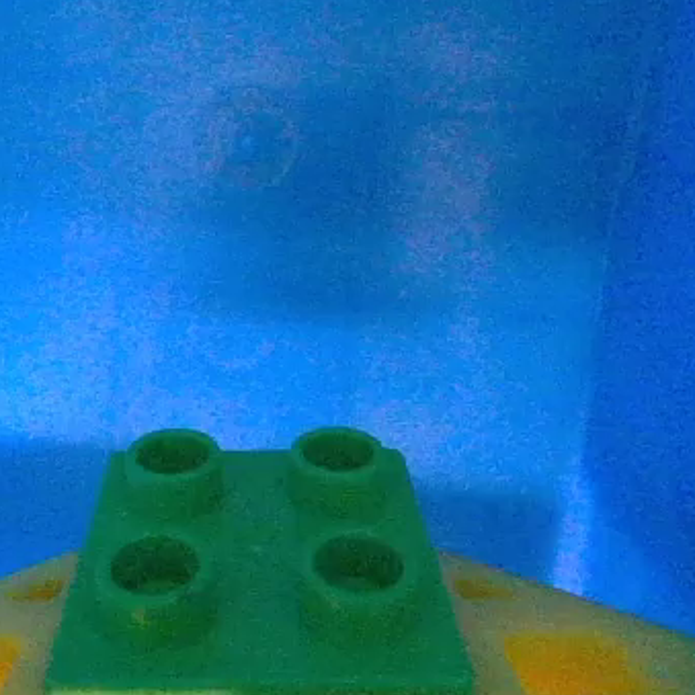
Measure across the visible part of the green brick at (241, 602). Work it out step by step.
Real size ≈ 3.2 cm
Endpoints: (66, 602), (447, 602)
Size in pixels = 447 - 66 = 381 px
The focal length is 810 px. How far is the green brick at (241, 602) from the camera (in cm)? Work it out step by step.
Depth = focal length * real size / size in pixels = 810 * 3.2 / 381 = 6.8 cm
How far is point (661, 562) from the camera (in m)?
0.112
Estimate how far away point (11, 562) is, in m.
0.154
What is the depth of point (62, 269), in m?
0.144
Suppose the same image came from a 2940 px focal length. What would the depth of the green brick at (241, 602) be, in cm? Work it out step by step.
Depth = focal length * real size / size in pixels = 2940 * 3.2 / 381 = 24.7 cm
